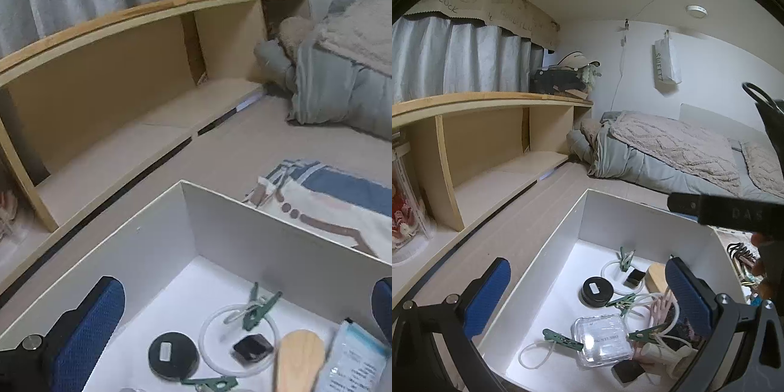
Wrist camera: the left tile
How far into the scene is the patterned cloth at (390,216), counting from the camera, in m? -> 0.327
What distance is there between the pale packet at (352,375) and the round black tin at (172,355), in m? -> 0.166
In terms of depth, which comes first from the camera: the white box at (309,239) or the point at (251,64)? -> white box at (309,239)
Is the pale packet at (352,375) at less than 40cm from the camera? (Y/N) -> Y
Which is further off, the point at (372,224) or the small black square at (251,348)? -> point at (372,224)
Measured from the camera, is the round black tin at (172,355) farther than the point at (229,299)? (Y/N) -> N
